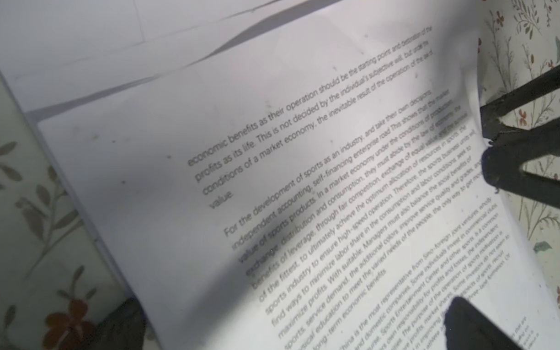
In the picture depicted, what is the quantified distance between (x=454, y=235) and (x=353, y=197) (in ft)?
0.266

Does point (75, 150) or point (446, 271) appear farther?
point (446, 271)

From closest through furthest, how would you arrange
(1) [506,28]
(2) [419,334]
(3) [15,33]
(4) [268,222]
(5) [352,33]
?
(3) [15,33], (4) [268,222], (5) [352,33], (2) [419,334], (1) [506,28]

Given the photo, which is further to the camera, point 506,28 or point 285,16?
point 506,28

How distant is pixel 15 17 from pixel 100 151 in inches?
1.67

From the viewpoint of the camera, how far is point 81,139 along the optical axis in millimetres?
97

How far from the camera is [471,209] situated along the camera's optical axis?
193 mm

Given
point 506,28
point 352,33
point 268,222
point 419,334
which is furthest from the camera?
point 506,28

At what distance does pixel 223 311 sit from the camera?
11.8 cm

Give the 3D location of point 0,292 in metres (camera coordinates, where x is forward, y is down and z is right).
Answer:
(0.089, 0.028, -0.074)

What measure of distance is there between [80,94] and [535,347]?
1.017ft

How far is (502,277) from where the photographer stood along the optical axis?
207 millimetres

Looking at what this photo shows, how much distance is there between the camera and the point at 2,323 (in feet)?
0.295

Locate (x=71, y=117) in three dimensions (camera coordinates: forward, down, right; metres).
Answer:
(0.095, -0.017, -0.063)

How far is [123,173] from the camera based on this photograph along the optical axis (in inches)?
4.02

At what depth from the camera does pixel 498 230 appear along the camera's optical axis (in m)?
0.208

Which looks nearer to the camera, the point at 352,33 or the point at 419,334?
the point at 352,33

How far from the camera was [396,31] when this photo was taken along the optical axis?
161 millimetres

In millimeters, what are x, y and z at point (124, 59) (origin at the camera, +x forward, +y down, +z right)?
(101, -36, -52)

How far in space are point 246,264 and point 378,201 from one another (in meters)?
0.073

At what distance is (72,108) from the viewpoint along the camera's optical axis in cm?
9.5

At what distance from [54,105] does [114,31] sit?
2.8 centimetres

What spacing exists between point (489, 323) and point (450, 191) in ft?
0.373
